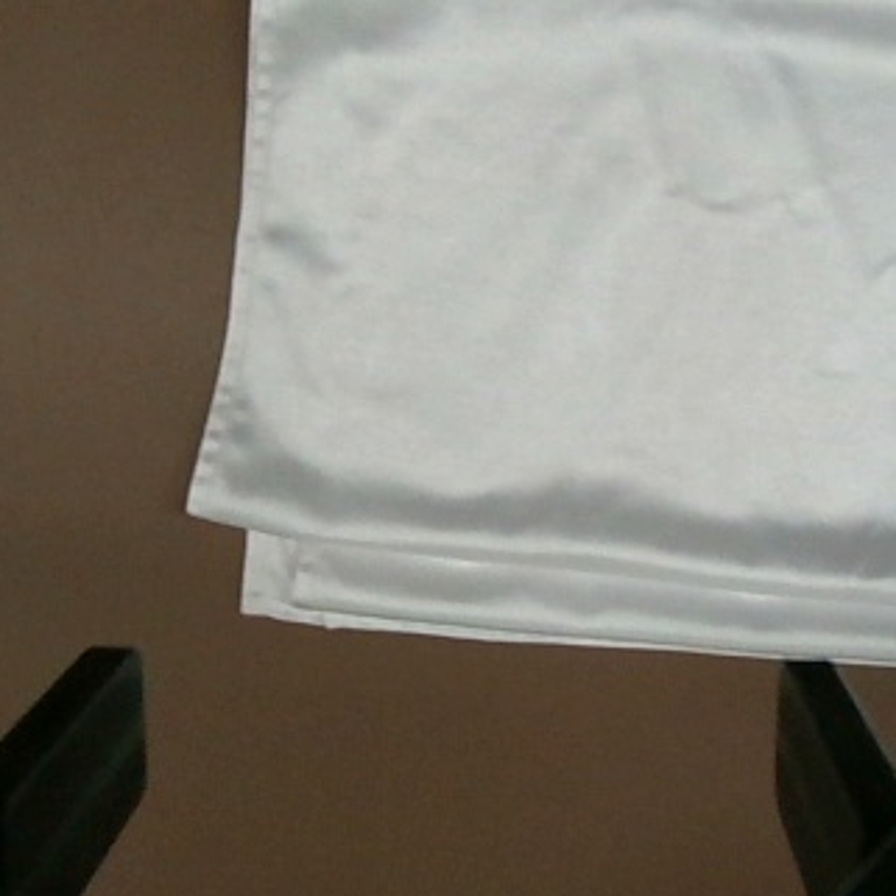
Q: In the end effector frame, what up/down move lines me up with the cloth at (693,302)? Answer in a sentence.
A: The gripper's vertical error to the cloth, expressed in its own frame, is 2.5 cm up.
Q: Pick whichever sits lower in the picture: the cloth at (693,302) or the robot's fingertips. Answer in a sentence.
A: The robot's fingertips are lower in the picture.
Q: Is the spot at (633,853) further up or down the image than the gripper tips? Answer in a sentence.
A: The spot at (633,853) is further down in the image.
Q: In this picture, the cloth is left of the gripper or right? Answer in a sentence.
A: Relative to the end effector, the cloth falls on the right.
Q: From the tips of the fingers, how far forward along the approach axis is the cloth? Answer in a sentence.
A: Projected onto the approach axis, the distance from the fingertips to the cloth comes to 40.6 cm.
